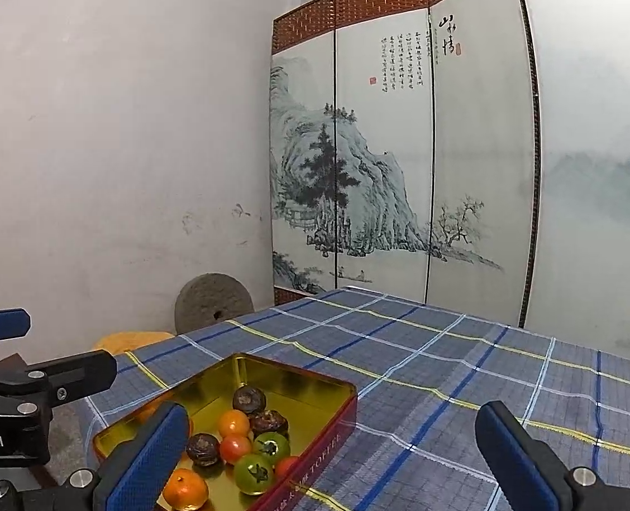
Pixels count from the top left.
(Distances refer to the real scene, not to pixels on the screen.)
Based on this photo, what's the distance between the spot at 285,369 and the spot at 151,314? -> ~4.8 ft
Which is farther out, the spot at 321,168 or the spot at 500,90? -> the spot at 321,168
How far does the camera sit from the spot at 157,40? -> ~4.6 ft
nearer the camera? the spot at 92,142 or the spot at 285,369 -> the spot at 285,369
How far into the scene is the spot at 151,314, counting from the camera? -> ~5.3 ft
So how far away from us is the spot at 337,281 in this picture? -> ~5.5 ft
